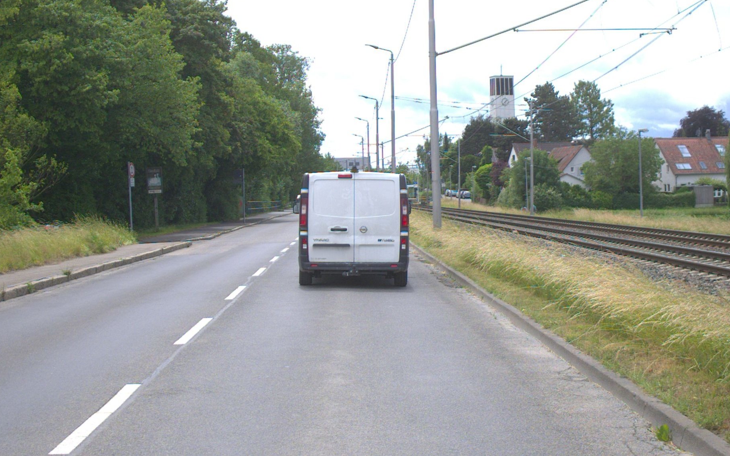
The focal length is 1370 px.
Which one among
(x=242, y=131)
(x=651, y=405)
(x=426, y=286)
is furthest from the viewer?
(x=242, y=131)

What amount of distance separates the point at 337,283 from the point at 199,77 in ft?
138

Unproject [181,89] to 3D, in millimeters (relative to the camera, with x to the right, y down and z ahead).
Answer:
(-7224, -5420, 53915)

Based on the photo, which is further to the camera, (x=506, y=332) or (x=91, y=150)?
(x=91, y=150)

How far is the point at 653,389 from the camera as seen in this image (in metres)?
9.85

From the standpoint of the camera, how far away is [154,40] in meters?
53.1

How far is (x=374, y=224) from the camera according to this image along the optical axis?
2191 cm

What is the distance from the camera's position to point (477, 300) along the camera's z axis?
20434mm

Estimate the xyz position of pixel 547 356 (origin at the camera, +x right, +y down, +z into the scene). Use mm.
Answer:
(1741, 1222, 13116)

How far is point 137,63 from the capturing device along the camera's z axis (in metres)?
53.7

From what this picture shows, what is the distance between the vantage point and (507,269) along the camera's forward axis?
73.5 feet

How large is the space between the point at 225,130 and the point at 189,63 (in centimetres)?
1000

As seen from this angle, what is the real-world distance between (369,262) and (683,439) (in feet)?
44.5

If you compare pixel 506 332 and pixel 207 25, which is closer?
pixel 506 332

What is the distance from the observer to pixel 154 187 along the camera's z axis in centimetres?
6598

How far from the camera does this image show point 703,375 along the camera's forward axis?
10.1 m

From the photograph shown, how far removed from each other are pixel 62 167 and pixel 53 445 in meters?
41.3

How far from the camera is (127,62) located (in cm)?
5342

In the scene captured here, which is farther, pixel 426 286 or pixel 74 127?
pixel 74 127

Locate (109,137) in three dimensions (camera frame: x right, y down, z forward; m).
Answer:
(-9.72, -3.44, 52.09)

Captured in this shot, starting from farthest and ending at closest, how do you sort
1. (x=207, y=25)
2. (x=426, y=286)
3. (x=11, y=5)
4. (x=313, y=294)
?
(x=207, y=25)
(x=11, y=5)
(x=426, y=286)
(x=313, y=294)

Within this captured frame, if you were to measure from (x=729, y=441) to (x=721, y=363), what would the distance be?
6.03 ft

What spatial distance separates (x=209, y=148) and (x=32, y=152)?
18.9 metres
